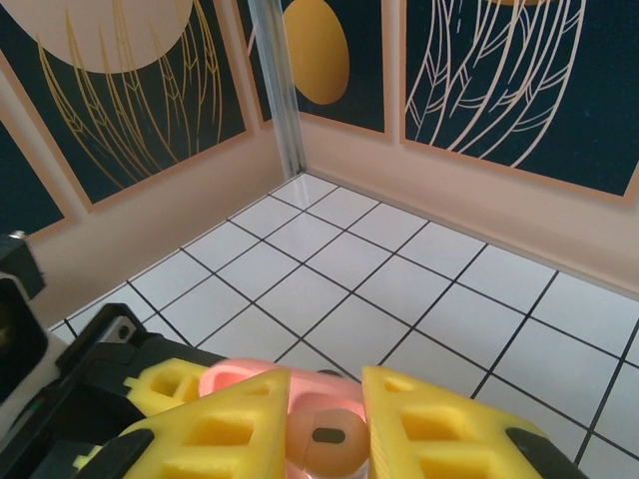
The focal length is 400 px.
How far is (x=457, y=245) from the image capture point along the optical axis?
23.44 inches

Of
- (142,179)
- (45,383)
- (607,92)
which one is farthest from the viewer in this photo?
(142,179)

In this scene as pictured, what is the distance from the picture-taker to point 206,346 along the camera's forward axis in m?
0.512

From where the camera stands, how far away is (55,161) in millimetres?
561

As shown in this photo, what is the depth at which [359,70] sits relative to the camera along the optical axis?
63.7cm

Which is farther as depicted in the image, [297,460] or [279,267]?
[279,267]

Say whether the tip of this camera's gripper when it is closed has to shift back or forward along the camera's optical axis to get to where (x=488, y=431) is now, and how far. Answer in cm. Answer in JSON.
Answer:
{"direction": "back", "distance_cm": 3.1}

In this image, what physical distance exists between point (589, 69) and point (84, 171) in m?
0.674

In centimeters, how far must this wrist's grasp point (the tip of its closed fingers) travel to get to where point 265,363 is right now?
3.9

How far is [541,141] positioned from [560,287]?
7.51 inches

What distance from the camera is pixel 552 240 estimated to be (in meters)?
0.552

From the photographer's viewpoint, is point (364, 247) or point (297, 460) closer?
point (297, 460)

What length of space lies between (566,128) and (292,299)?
408mm

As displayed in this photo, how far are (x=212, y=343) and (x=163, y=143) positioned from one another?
1.179ft

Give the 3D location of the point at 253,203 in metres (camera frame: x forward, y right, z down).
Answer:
(0.766, -0.128, -0.079)

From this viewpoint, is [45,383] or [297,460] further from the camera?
[45,383]

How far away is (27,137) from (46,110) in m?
0.044

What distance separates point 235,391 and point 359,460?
0.032m

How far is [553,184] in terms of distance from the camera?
0.510m

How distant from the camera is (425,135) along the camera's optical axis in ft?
2.013

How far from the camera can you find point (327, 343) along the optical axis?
1.612ft

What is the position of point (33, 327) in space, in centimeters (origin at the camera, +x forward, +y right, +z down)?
(12.2, -8.9, 2.6)

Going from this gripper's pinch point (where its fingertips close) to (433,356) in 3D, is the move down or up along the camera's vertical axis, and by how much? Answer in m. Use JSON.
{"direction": "down", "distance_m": 0.097}

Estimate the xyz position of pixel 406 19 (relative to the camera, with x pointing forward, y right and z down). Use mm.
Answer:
(535, 120, -307)

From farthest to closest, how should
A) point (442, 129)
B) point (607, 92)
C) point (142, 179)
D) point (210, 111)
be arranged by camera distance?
point (210, 111) → point (142, 179) → point (442, 129) → point (607, 92)

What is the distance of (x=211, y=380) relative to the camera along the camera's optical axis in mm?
127

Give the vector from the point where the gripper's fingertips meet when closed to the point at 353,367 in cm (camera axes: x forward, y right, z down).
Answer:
(36.8, 3.9, 11.1)
